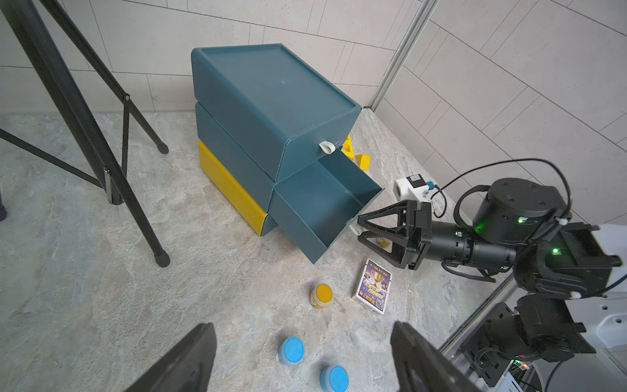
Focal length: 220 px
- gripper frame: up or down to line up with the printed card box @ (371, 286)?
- Down
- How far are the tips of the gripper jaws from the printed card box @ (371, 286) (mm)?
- Roughly 364 millimetres
